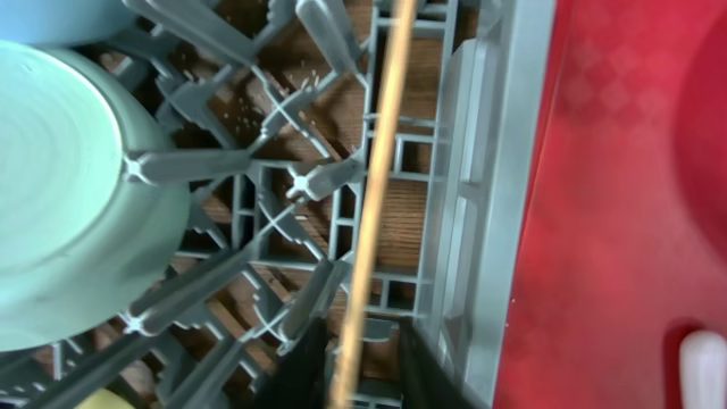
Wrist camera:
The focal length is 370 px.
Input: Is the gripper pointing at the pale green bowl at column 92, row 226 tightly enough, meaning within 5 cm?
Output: no
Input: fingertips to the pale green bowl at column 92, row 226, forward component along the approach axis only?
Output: 3.2 cm
